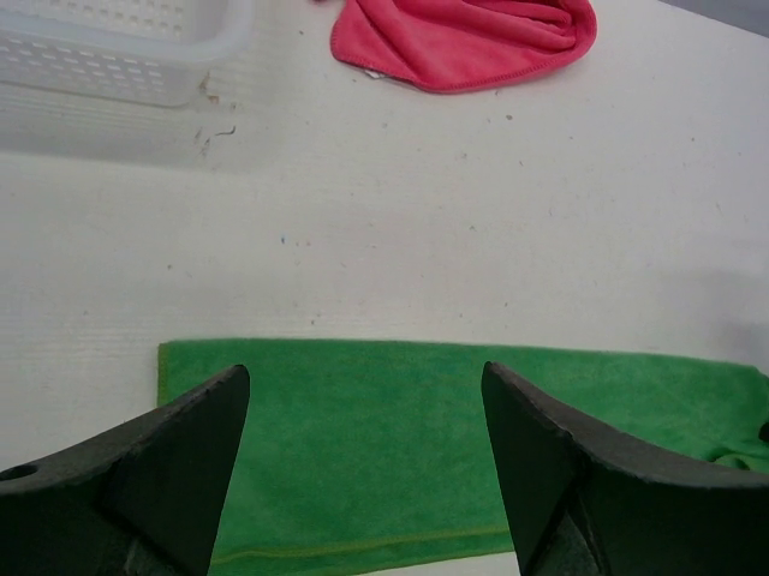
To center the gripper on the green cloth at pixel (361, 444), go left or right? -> Left.
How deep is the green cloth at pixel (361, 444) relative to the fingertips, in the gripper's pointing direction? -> 55 mm.
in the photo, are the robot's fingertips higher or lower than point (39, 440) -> Higher.
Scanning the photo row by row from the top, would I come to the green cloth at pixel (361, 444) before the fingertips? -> No.
